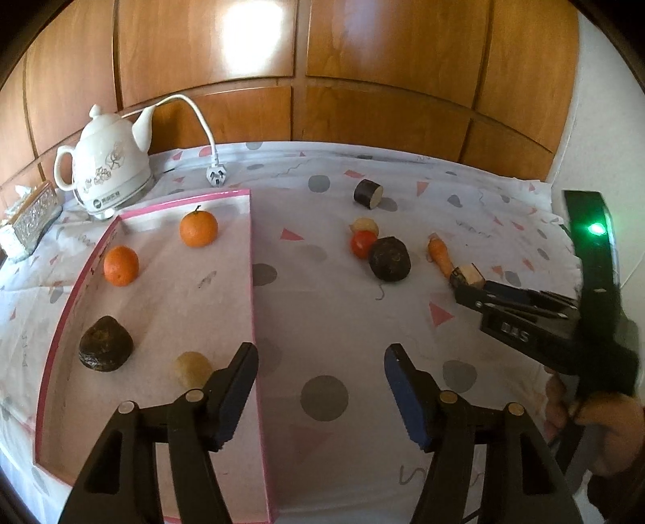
camera to pixel [124, 321] distance pls
1: 14.3 inches
2: 1.3 inches
3: 6.5 inches
4: 2.9 inches
3
Estimate how far from the lens pixel [455, 473] is.
1: 3.3 inches
2: 0.8 inches
3: 1.6 inches
3
What depth would a depth sensor at the camera report for pixel [300, 208]?
1: 11.7 inches
2: 18.3 inches
1
Based on this photo, what's the distance between pixel [286, 468] and pixel [362, 459]?
1: 0.4 inches
2: 0.8 inches
3: 1.8 inches
3
distance pixel [306, 158] and pixel [455, 473]
1: 8.7 inches
2: 17.9 inches
2
Need to know if pixel [263, 196] is further from the camera than pixel [306, 158].
1: Yes
2: No
2
